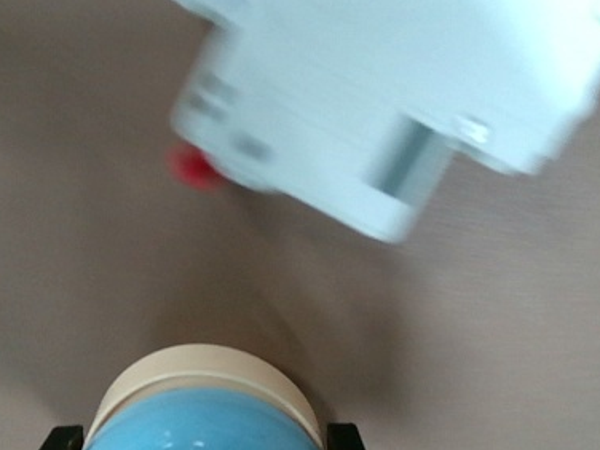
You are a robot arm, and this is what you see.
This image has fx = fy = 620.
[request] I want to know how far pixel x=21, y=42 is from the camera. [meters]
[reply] approx. 0.143 m
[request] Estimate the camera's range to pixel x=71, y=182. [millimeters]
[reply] approx. 151 mm
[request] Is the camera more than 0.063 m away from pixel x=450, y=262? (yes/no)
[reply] yes
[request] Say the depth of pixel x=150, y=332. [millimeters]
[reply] approx. 161 mm
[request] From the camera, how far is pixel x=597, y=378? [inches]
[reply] approx. 6.3 in
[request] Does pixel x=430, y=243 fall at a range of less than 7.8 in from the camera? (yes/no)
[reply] yes
